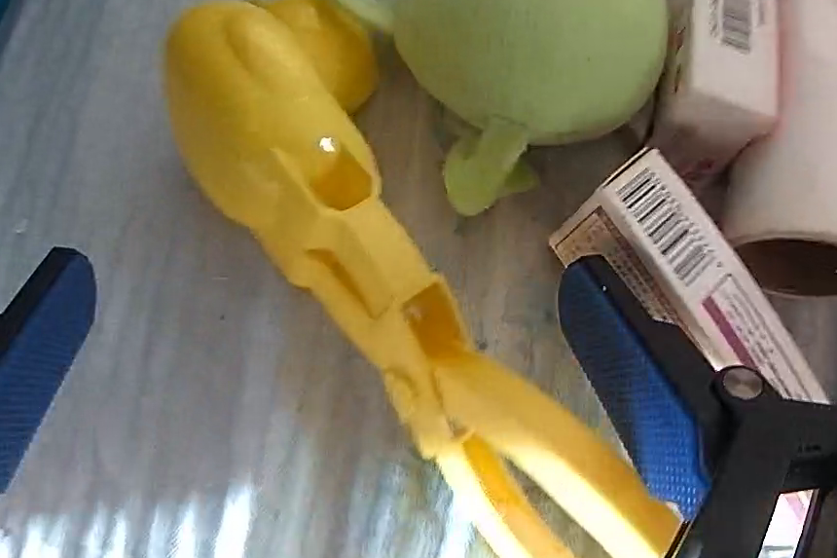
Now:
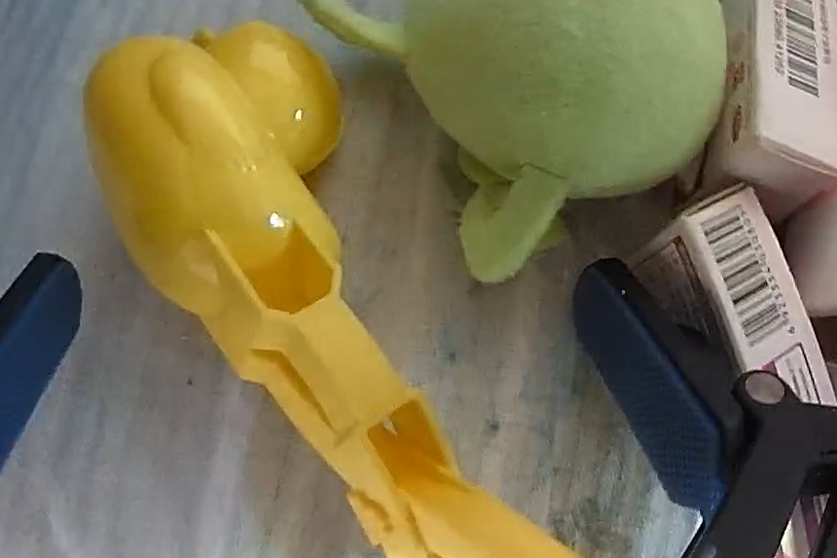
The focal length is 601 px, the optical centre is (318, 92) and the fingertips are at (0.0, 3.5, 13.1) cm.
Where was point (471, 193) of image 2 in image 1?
[453, 142]
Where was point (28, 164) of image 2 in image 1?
[72, 141]
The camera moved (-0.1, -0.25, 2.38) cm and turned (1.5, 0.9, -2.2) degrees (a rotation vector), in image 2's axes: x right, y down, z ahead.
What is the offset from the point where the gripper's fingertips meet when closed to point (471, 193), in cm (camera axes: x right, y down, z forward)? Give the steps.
Same point in image 1: (453, 142)
Lens distortion: small
Without the rotation = (453, 142) rotated by (-1.5, -0.9, 2.2) degrees = (441, 163)
Parallax in x = 441 - 471 = -30 px
Pixels from centre = 441 - 318 = 123 px
Depth = (focal length * move right - pixels from centre * move ahead) / parallax = (601 * (-0.1) - 123 * 2.38) / (-30) = (-60.1 - 292.74) / (-30) = -352.84 / (-30) = 11.8 cm
Right of the camera: about 3.1 cm
Down from the camera: about 2.1 cm
Offset = (right, down, depth) - fingertips = (3.1, 2.1, 11.8) - (0.0, 3.5, 13.1) = (3.1, -1.4, -1.3) cm
Between the fingers? maybe
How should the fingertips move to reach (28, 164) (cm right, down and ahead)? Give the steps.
Same point in image 1: (72, 141)
Lens distortion: too large to triangulate
Estimated depth: about 14.1 cm
Right of the camera: about -7.4 cm
Down from the camera: about 1.9 cm
Offset = (right, down, depth) - fingertips = (-7.4, 1.9, 14.1) - (0.0, 3.5, 13.1) = (-7.4, -1.6, 1.0) cm
Between the fingers? no
